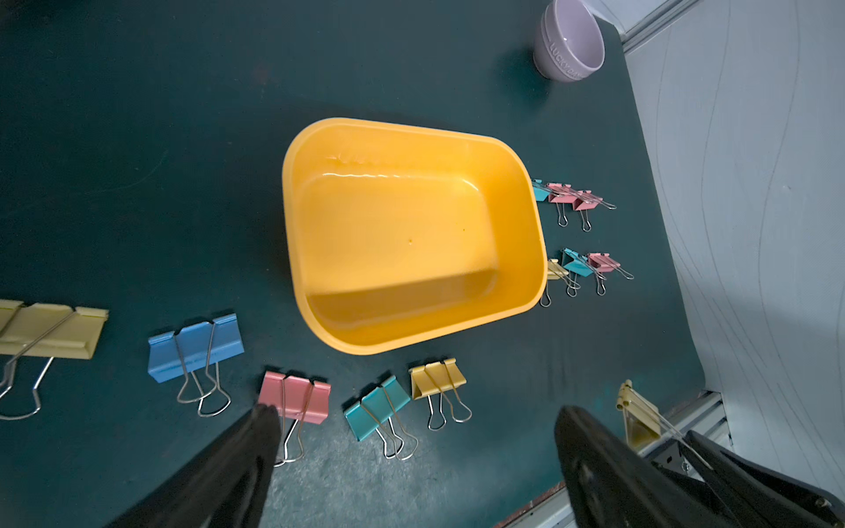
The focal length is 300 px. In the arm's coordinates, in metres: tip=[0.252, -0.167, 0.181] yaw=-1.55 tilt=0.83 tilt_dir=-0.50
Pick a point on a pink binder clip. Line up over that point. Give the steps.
Pink binder clip: pixel (297, 397)
Going straight down, the gripper lands at: (316, 365)
Offset right in the picture ~ -0.014 m
Offset up in the picture ~ -0.020 m
Picture right, in the arm's axes = (cos(yaw), sin(yaw)) = (cos(-1.55), sin(-1.55)) = (0.021, -1.000)
Picture up, in the arm's axes = (-sin(yaw), cos(yaw)) = (1.000, 0.021)
Move = offset right * picture right + offset up * picture up = -0.014 * (0.021, -1.000) + (-0.020) * (1.000, 0.021) = (-0.020, 0.014) m
Target = tip + move = (0.252, -0.167) + (-0.020, 0.014) = (0.232, -0.153) m
Length of the move = sqrt((-0.020)**2 + 0.014**2) = 0.024 m
Lined up before moving (within 0.02 m)? 0.024 >= 0.02, so no
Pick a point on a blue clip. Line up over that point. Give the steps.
Blue clip: pixel (192, 338)
Going straight down, the gripper lands at: (316, 365)
Offset right in the picture ~ -0.086 m
Offset up in the picture ~ 0.022 m
Picture right, in the arm's axes = (cos(yaw), sin(yaw)) = (cos(-1.55), sin(-1.55)) = (0.021, -1.000)
Picture up, in the arm's axes = (-sin(yaw), cos(yaw)) = (1.000, 0.021)
Move = offset right * picture right + offset up * picture up = -0.086 * (0.021, -1.000) + 0.022 * (1.000, 0.021) = (0.020, 0.086) m
Target = tip + move = (0.252, -0.167) + (0.020, 0.086) = (0.272, -0.081) m
Length of the move = sqrt(0.020**2 + 0.086**2) = 0.088 m
Lined up before moving (within 0.02 m)? 0.088 >= 0.02, so no
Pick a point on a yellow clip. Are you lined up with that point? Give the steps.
Yellow clip: pixel (71, 342)
Going straight down, the gripper lands at: (316, 365)
Offset right in the picture ~ -0.142 m
Offset up in the picture ~ 0.021 m
Picture right, in the arm's axes = (cos(yaw), sin(yaw)) = (cos(-1.55), sin(-1.55)) = (0.021, -1.000)
Picture up, in the arm's axes = (-sin(yaw), cos(yaw)) = (1.000, 0.021)
Move = offset right * picture right + offset up * picture up = -0.142 * (0.021, -1.000) + 0.021 * (1.000, 0.021) = (0.018, 0.142) m
Target = tip + move = (0.252, -0.167) + (0.018, 0.142) = (0.270, -0.025) m
Length of the move = sqrt(0.018**2 + 0.142**2) = 0.143 m
Lined up (within 0.02 m)? 0.143 >= 0.02, so no
